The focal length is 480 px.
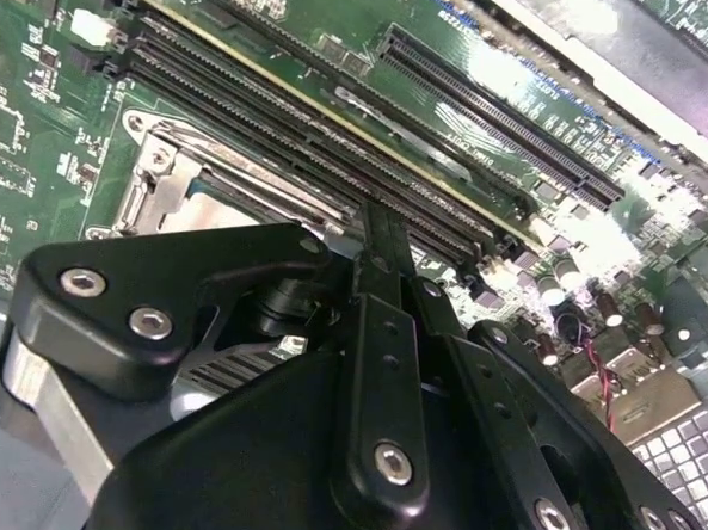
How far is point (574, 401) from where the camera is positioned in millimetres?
109

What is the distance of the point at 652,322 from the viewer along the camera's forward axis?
180 mm

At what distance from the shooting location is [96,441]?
6.4 centimetres

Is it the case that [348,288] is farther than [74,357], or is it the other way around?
[348,288]

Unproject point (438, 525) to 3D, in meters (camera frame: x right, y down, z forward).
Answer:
(0.012, 0.037, 0.067)

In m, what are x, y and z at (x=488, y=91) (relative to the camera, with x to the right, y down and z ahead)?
(0.042, -0.054, 0.146)

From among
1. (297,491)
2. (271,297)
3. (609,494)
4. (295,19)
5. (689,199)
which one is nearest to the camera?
(297,491)

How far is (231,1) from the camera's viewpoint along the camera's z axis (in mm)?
136

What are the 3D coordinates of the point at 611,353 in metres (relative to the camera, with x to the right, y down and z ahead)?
(0.101, 0.035, 0.188)

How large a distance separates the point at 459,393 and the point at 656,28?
70 mm

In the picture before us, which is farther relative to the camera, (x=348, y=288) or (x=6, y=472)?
(x=6, y=472)

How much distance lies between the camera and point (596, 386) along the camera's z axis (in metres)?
0.194

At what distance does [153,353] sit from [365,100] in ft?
0.361

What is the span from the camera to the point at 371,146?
6.26 inches

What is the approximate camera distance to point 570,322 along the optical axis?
0.602ft

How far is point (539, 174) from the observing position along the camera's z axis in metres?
0.159

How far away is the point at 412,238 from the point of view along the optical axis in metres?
0.176

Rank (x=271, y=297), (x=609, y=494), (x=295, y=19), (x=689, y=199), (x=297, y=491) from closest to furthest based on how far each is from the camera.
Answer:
(x=297, y=491) < (x=609, y=494) < (x=271, y=297) < (x=295, y=19) < (x=689, y=199)

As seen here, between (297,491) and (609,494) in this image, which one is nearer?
(297,491)

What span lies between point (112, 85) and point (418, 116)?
103mm

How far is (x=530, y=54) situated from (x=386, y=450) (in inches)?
2.55

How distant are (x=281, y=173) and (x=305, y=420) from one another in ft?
0.361

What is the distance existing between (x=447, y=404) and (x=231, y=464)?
4.7 centimetres
